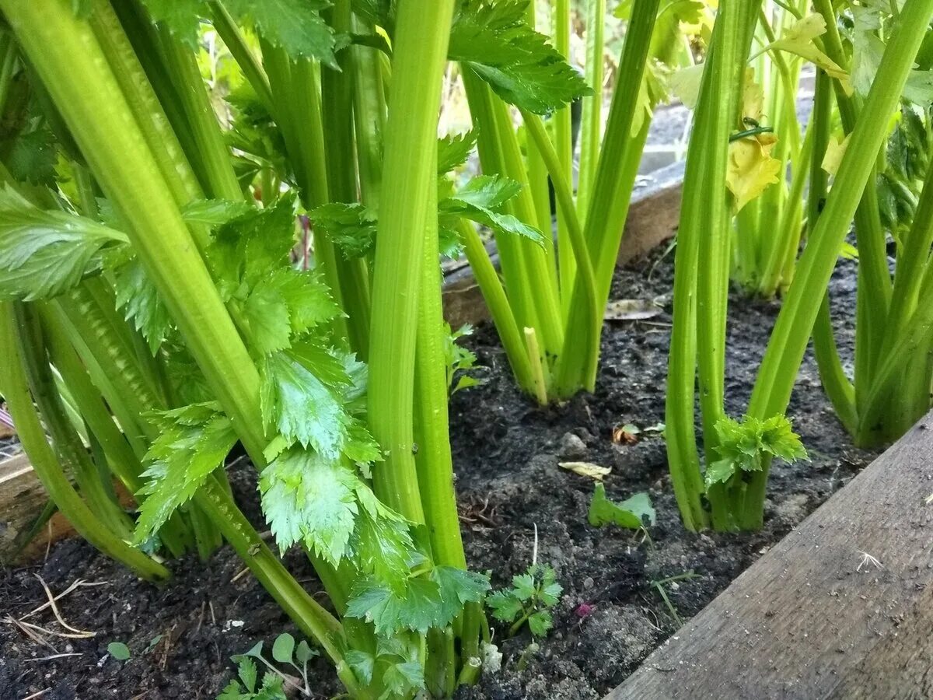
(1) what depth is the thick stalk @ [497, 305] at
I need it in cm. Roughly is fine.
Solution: The depth of the thick stalk @ [497, 305] is 64 cm.
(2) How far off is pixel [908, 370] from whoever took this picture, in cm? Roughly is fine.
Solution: The distance from the camera to pixel [908, 370] is 52 cm.
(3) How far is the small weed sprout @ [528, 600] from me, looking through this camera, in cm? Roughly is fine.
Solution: The z-distance from the camera to the small weed sprout @ [528, 600] is 47 cm.
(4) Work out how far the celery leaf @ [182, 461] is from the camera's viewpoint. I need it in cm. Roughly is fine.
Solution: Measured from the camera, the celery leaf @ [182, 461] is 33 cm away.
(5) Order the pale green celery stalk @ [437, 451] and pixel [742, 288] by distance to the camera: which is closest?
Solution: From the camera's viewpoint, the closer of the pale green celery stalk @ [437, 451] and pixel [742, 288] is the pale green celery stalk @ [437, 451].
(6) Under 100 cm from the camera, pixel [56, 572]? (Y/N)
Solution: Y
